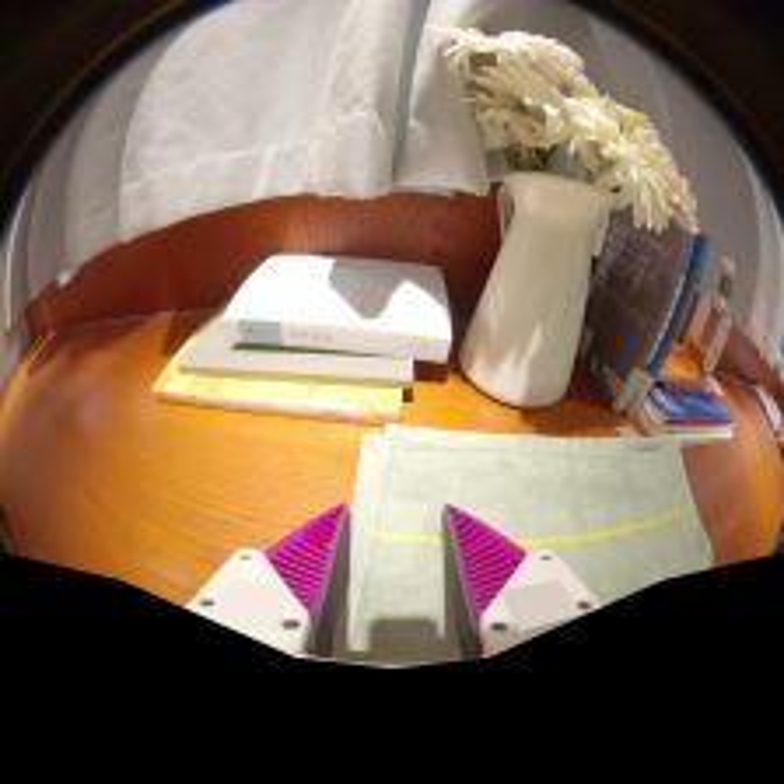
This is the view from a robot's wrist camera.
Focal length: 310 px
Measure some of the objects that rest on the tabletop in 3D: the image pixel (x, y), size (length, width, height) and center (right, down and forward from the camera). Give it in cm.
yellow book: [281, 397]; [27.2, 5.3, 1.8]; [-12.8, -0.2, 27.9] cm

